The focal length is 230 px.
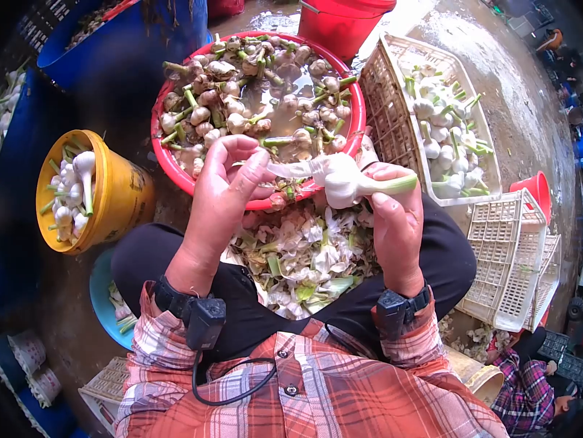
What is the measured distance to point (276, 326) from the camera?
0.378 m

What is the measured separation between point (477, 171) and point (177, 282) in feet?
2.705

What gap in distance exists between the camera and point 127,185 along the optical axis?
46.7 centimetres

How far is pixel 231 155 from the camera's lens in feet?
0.865

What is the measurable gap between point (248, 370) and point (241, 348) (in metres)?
0.120

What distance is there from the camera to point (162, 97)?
1.693 feet

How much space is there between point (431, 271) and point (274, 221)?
43.2 cm

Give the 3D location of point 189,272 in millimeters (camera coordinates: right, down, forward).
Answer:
(-105, 55, 209)

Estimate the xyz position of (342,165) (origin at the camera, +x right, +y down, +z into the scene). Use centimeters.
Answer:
(5.5, -5.8, 23.4)

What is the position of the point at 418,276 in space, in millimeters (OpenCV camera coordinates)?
(161, 73, 246)

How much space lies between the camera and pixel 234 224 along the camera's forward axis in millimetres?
213

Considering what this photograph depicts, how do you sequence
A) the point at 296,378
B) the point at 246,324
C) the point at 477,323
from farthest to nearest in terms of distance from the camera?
the point at 477,323 > the point at 246,324 > the point at 296,378

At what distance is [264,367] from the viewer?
239mm

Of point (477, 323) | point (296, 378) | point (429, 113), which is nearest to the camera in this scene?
point (296, 378)

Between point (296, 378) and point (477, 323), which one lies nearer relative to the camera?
point (296, 378)

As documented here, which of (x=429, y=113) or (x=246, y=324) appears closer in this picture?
(x=246, y=324)

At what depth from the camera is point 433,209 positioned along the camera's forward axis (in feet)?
1.302

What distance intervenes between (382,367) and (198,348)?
0.204 m

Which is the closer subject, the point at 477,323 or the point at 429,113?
the point at 429,113

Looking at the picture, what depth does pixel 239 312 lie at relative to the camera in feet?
1.122

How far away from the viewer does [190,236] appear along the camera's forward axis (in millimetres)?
211

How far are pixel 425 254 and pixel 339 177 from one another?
0.230 metres

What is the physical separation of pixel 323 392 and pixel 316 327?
0.731 feet
